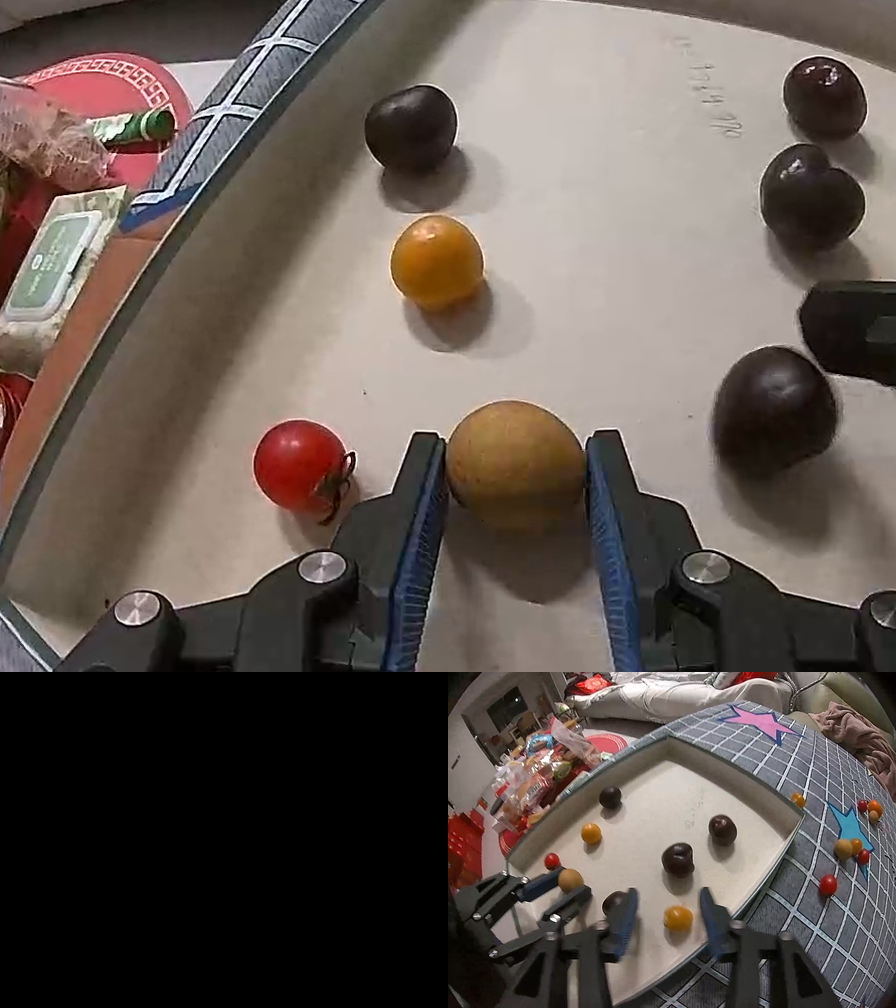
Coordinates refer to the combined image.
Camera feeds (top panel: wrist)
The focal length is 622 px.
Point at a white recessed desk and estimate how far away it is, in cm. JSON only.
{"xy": [611, 86], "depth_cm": 20.1}
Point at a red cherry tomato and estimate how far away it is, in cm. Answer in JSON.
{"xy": [301, 462], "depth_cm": 11.7}
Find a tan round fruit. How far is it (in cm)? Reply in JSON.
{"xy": [516, 462], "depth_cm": 10.6}
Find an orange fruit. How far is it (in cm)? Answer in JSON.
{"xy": [436, 263], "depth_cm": 14.3}
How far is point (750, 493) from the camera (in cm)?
12.3
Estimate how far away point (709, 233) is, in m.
0.163
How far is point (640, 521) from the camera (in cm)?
9.0
